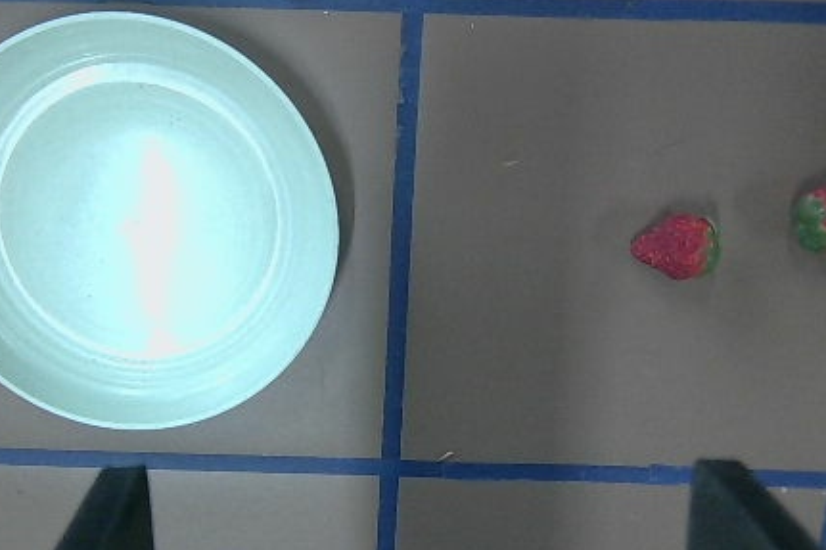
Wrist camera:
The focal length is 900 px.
Is the strawberry near (677, 246) left or right of the robot hand?
Right.
gripper pushed 200 millimetres where it points... still short of the strawberry near (677, 246)? Yes or no?
Yes.
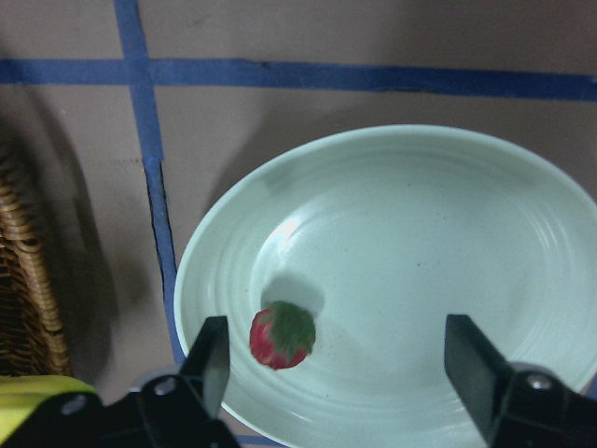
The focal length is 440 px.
Is the strawberry near (283, 329) left or right of the robot hand?
Left.
gripper pushed 30 millimetres where it points... still short of the strawberry near (283, 329)? Yes or no?
Yes.
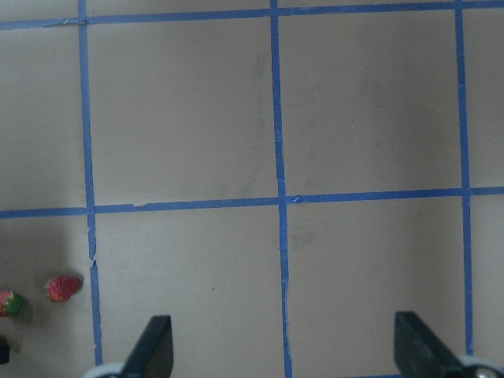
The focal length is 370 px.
Is the strawberry near (61, 287) left or right of the robot hand?
Left.
gripper pushed 630 millimetres where it points... still short of the strawberry near (61, 287)? Yes or no?
No.
